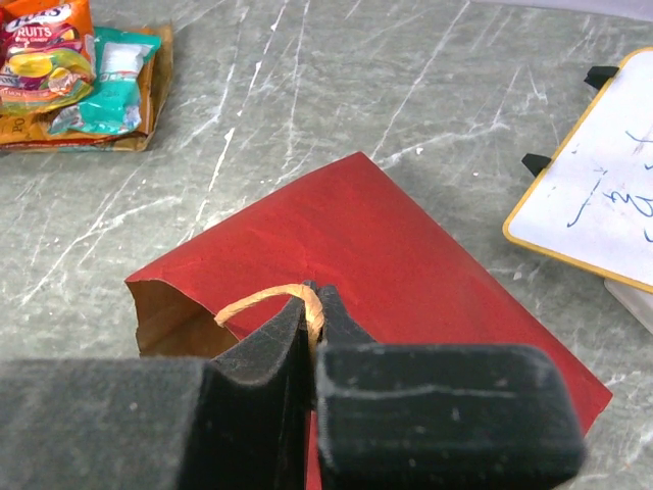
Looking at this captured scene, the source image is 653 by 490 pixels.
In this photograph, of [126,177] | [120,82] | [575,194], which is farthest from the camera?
[126,177]

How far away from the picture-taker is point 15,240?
56.0cm

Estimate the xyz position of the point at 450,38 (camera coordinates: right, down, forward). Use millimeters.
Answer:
(163, -286, 559)

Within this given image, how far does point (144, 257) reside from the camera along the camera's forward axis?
0.523m

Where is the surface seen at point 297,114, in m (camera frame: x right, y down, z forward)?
(-0.051, -0.176, 0.556)

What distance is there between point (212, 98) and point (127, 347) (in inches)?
14.21

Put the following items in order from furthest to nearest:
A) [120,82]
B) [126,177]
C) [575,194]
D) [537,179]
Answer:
[126,177], [120,82], [537,179], [575,194]

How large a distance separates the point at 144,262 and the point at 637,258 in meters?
0.545

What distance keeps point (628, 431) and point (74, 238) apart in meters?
0.695

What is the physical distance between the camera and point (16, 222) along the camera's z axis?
0.569 metres

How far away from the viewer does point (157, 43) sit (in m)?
0.573

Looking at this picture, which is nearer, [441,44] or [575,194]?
[575,194]

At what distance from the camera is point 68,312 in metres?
0.516

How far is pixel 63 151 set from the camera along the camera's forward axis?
0.593m

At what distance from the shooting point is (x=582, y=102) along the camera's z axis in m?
0.504

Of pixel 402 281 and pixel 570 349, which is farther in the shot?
pixel 570 349

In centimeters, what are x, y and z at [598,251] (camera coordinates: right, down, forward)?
(25.0, 0.9, 37.6)

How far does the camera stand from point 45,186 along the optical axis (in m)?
0.580

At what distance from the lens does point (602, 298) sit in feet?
1.423

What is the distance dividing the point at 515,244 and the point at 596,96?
243mm

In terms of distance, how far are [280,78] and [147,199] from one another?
25.4 centimetres

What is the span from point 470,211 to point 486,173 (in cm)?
5.5
